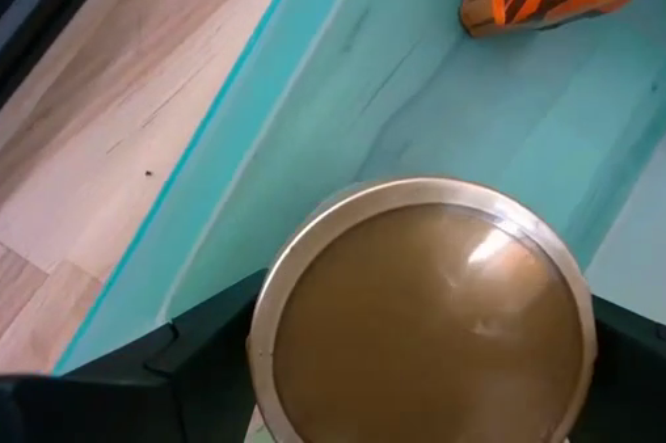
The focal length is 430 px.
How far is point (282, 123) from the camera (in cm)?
18.5
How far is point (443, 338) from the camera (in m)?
0.076
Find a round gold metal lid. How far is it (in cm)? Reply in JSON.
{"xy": [424, 344], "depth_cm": 7.6}
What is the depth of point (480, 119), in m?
0.196
